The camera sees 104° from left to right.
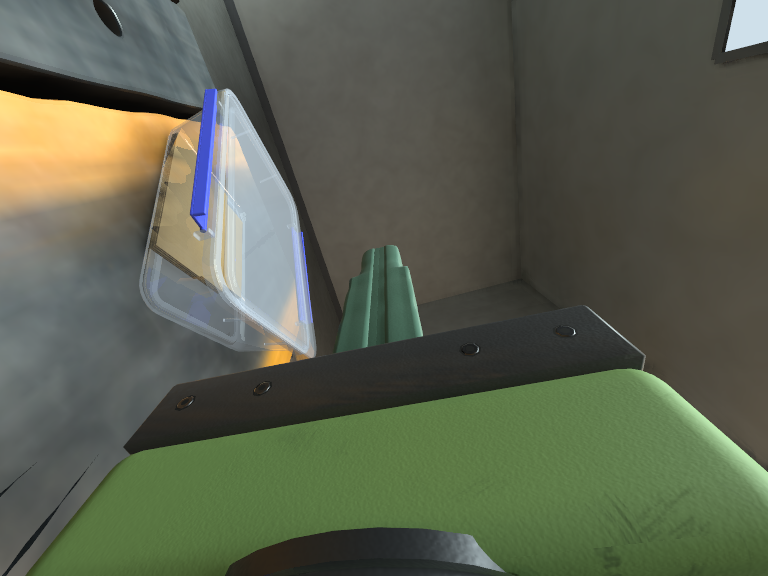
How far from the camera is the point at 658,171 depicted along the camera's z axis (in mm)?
2236

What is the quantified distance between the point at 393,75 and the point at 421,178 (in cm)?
124.0

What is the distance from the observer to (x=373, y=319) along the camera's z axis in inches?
4.33

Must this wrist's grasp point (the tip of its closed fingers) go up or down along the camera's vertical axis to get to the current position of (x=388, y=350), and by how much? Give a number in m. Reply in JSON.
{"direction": "down", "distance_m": 0.030}

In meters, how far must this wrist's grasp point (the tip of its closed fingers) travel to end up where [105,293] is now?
0.186

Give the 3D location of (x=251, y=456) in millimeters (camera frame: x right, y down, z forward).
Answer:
(-24, 31, 55)

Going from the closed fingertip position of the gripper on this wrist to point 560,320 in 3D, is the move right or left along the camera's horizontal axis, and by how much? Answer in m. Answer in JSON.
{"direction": "right", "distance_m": 0.041}

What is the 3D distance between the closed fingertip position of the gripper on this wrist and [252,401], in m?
0.126

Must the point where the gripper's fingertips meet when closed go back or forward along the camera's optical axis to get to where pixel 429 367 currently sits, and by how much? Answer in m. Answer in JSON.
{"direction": "back", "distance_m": 0.119}

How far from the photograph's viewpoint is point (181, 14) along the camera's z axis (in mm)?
414

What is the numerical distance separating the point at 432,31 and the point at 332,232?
2672mm

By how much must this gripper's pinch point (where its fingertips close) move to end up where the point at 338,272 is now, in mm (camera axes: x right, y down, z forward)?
(-700, -224, 4425)

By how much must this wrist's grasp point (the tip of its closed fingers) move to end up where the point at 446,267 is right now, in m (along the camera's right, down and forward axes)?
(0.991, -0.311, 4.563)

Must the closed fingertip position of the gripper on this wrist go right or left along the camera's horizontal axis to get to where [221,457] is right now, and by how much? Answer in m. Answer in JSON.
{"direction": "left", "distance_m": 0.031}

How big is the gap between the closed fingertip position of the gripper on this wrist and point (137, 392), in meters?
0.189

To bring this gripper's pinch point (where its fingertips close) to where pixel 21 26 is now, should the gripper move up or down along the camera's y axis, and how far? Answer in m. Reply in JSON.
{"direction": "up", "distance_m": 0.151}

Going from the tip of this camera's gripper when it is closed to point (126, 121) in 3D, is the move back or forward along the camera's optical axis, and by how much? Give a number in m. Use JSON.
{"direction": "forward", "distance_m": 0.073}

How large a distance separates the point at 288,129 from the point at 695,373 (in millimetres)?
4711

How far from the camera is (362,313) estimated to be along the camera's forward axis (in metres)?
0.114

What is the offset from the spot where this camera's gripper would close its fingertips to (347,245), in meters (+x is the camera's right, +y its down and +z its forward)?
(-0.541, -0.616, 4.257)
